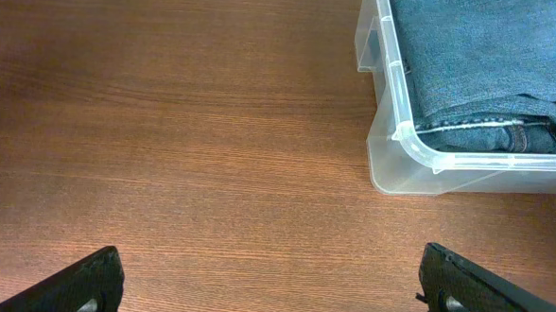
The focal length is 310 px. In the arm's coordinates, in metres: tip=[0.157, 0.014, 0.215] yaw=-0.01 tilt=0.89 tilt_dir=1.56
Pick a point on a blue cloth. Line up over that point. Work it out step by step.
Blue cloth: at (486, 32)
Going straight down, the gripper lands at: (271, 285)
Error right in the picture ≈ 0.191 m
Error up in the picture ≈ 0.206 m
Picture right, in the arm's axes = (cos(yaw), sin(yaw)) = (cos(-0.01), sin(-0.01)) = (1.000, -0.010)
Picture up, in the arm's axes = (-sin(yaw), cos(yaw)) = (0.010, 1.000)
Move = error right · picture right + error up · picture up = 0.191 · (1.000, -0.010) + 0.206 · (0.010, 1.000) = (0.193, 0.204) m
Goal = tip + move = (0.157, 0.014) + (0.193, 0.204) = (0.350, 0.218) m
Distance to move = √(0.193² + 0.204²) = 0.281 m
Lined up to begin with (within 0.02 m)? 0.281 ≥ 0.02, so no
